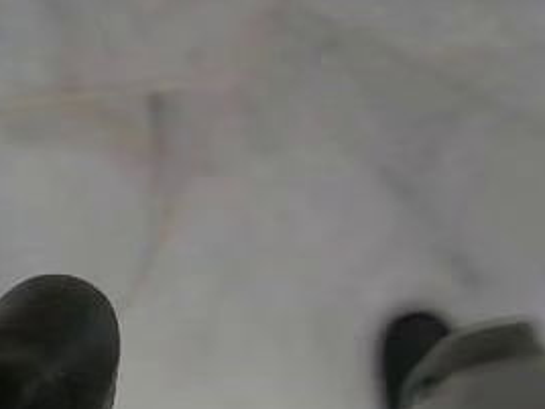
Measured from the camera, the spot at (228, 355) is 618 mm away.
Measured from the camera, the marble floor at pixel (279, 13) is 612 mm away.
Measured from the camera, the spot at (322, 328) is 609 mm away.
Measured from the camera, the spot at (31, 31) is 636 mm away.
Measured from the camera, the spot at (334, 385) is 607 mm away.
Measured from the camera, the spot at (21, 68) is 637 mm away.
